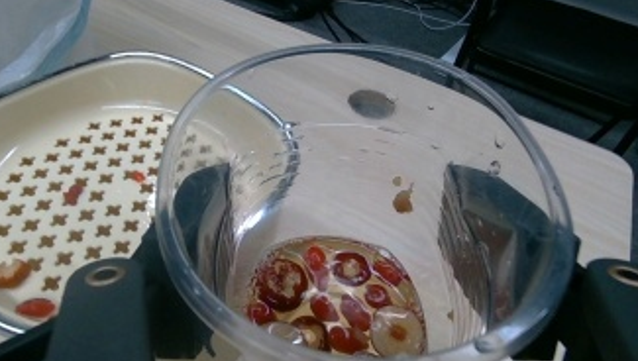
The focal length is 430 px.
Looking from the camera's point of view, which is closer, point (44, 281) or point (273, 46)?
point (44, 281)

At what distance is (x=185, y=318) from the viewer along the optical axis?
7.1 centimetres

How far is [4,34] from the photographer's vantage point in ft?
0.852

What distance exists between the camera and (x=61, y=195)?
190 millimetres

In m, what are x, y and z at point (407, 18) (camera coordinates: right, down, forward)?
(0.412, -0.759, 1.987)

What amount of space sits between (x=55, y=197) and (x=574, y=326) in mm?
201

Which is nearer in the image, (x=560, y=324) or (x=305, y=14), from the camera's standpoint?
(x=560, y=324)

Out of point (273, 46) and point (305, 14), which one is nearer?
point (273, 46)

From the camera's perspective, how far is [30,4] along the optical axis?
10.29 inches

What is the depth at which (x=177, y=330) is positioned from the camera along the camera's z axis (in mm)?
71

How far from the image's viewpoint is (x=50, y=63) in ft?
0.970

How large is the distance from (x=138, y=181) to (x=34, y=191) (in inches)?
1.86

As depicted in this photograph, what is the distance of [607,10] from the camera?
1.174 metres

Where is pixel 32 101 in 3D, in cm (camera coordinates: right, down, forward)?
(-14.4, -4.0, 20.5)

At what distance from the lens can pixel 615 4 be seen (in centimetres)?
115.4

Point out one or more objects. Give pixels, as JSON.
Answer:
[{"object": "clear cup", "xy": [356, 226]}]

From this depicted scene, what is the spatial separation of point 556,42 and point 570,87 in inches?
5.57

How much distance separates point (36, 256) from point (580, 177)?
432mm
